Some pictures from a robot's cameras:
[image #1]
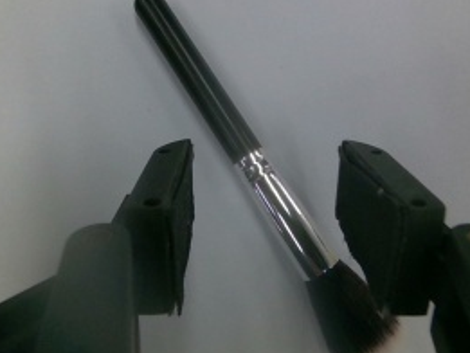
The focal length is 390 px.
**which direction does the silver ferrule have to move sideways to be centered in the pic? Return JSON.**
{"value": "left"}

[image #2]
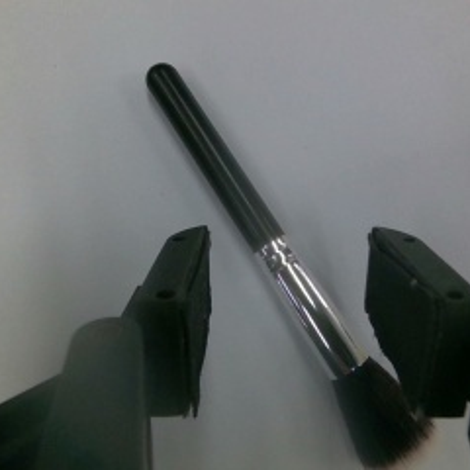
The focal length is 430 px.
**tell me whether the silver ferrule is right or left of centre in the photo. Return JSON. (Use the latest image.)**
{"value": "right"}

